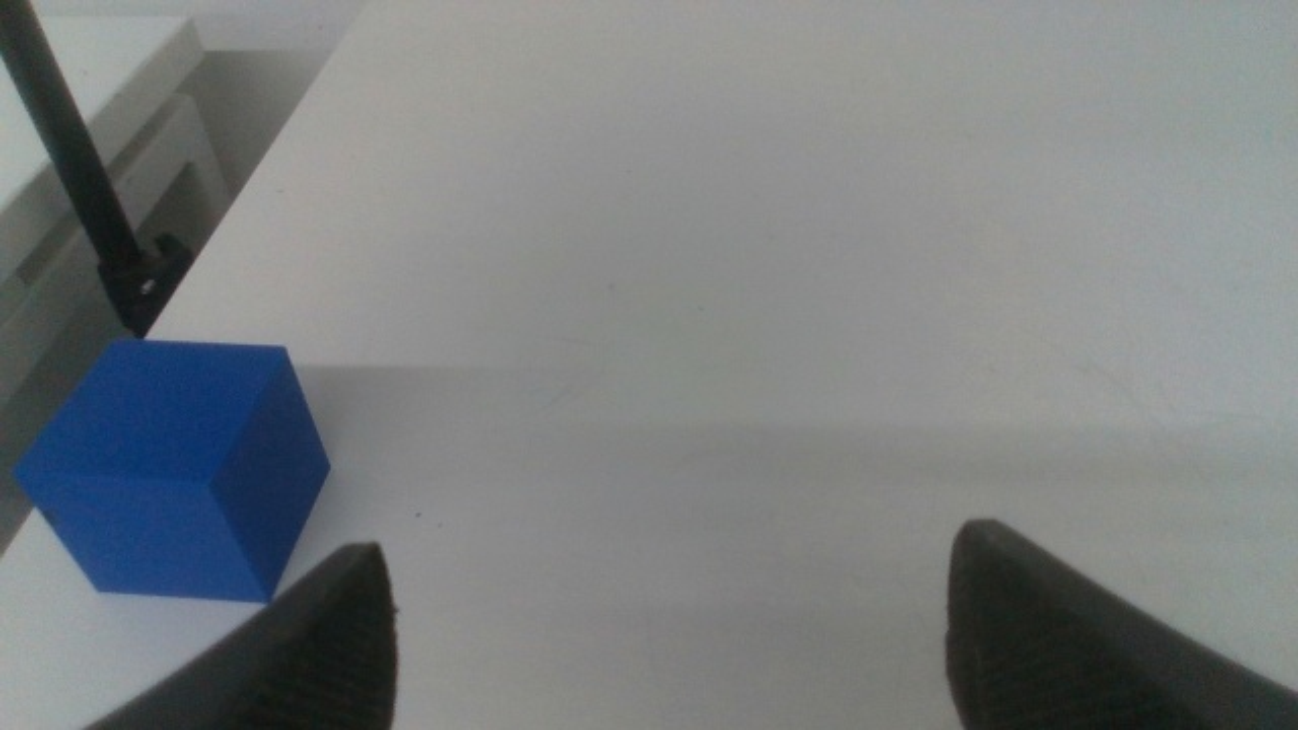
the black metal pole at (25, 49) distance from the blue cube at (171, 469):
25.2 cm
